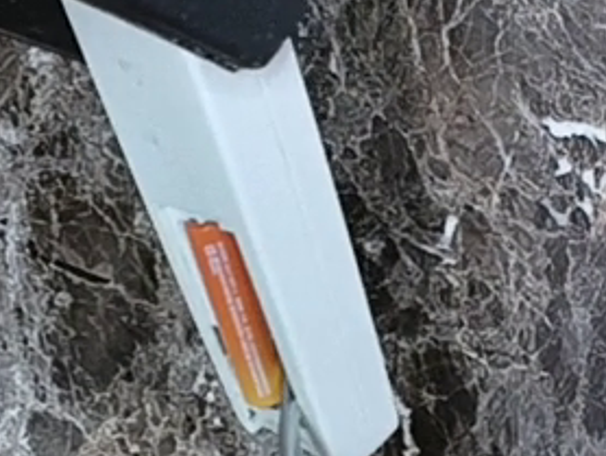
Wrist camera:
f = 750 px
Input: For this image, determine the depth of the spot at pixel x=469, y=14. Answer in centimetres.
Output: Approximately 24.4 cm.
Input: Give me the depth of the spot at pixel x=319, y=14. Answer in centimetres.
Output: Approximately 23.3 cm.
Input: Say the depth of the spot at pixel x=317, y=57. Answer in centimetres.
Output: Approximately 23.1 cm.
Input: does the camera sit more than 7.1 cm from the spot at pixel x=175, y=249
Output: Yes.
